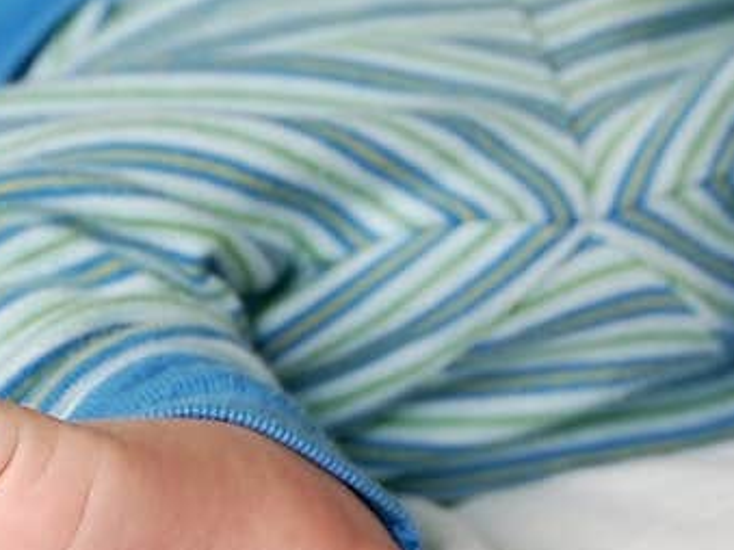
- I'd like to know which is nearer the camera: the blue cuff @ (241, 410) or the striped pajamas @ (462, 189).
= blue cuff
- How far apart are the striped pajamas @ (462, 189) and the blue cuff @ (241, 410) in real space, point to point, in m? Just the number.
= 0.114
